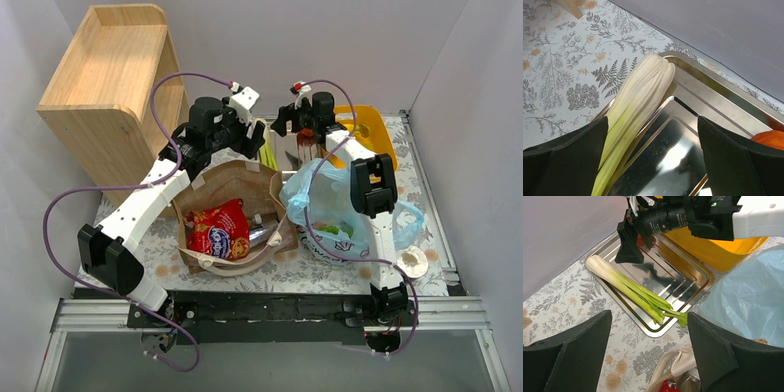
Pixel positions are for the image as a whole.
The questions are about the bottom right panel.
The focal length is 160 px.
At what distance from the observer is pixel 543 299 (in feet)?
1.619

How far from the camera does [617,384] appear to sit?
399 mm

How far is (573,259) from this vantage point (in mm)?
534

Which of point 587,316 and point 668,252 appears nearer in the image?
point 587,316

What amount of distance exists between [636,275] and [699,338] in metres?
0.399

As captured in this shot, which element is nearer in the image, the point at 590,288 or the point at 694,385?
the point at 694,385

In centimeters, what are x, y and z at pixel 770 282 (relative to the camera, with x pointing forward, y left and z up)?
(21.2, -16.2, 1.7)

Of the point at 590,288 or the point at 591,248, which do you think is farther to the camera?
the point at 591,248

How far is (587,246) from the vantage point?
54.4cm

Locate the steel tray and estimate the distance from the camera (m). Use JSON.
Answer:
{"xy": [685, 279], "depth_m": 0.476}

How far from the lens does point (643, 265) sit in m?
0.502

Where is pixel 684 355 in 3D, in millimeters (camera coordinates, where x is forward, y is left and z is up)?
(182, -39, -68)

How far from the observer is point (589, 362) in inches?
3.89

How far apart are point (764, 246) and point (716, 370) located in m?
0.552

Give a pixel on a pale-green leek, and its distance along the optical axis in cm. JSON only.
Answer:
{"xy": [631, 287], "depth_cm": 44.7}

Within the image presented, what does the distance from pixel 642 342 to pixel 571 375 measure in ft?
1.189

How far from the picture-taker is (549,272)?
1.667ft

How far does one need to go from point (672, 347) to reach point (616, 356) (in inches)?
5.84

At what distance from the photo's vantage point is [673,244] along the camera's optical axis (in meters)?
0.512
